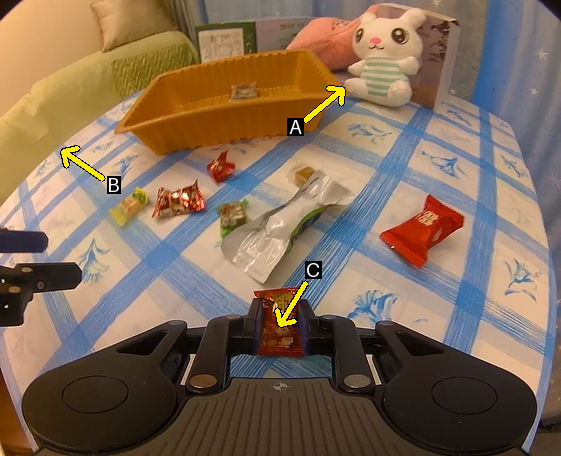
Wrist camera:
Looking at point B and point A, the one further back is point B.
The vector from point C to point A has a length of 9.9 in.
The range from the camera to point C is 5.2 in.
